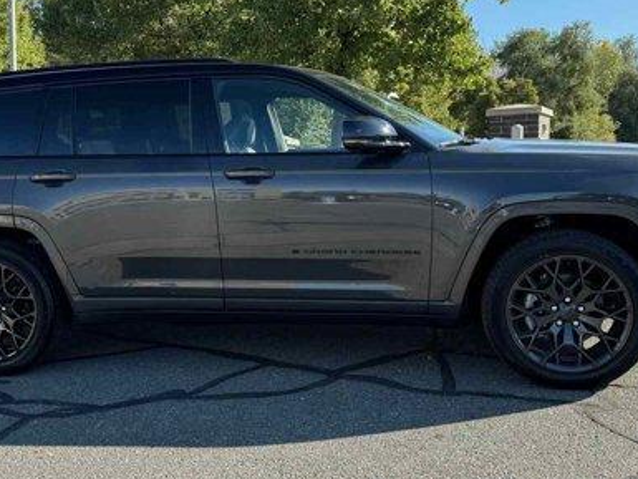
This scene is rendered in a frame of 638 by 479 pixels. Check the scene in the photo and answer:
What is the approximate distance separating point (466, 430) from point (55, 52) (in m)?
23.8

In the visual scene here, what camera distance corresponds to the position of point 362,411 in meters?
4.17

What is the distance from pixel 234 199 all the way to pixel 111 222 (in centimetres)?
78

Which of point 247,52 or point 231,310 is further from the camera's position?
point 247,52

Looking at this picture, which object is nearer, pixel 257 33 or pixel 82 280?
pixel 82 280

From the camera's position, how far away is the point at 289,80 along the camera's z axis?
464 cm

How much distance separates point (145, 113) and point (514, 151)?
7.19ft

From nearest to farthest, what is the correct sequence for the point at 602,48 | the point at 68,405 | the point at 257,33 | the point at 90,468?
the point at 90,468 < the point at 68,405 < the point at 257,33 < the point at 602,48

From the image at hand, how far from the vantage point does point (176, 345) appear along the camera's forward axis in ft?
18.0

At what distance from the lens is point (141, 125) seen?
4.74m

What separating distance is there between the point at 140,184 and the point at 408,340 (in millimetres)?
2096

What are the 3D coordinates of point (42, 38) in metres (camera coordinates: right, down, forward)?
(-8.78, -6.36, 24.42)

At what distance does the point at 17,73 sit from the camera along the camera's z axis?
5053 mm

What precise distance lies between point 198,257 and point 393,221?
1.17m

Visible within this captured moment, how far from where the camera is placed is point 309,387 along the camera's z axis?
15.0 feet

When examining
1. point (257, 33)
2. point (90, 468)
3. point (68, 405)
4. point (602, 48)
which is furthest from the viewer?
point (602, 48)

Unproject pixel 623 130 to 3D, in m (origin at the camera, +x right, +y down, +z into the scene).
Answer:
(20.28, -7.32, 53.27)

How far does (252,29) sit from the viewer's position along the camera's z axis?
11207 millimetres

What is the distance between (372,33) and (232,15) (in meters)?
2.90

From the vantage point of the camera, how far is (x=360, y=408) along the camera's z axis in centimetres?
422

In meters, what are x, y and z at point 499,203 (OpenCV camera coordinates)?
(0.97, -0.20, 4.29)

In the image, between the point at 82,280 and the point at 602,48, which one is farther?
the point at 602,48

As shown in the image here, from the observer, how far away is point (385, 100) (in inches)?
200
